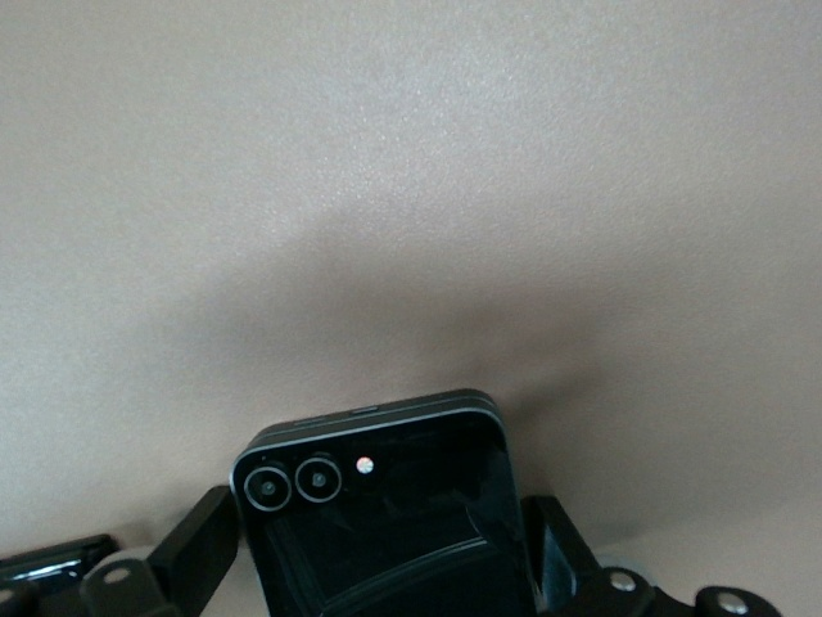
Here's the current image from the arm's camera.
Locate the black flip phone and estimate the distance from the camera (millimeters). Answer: 385,514, 123 mm
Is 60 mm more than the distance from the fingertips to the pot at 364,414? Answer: not in view
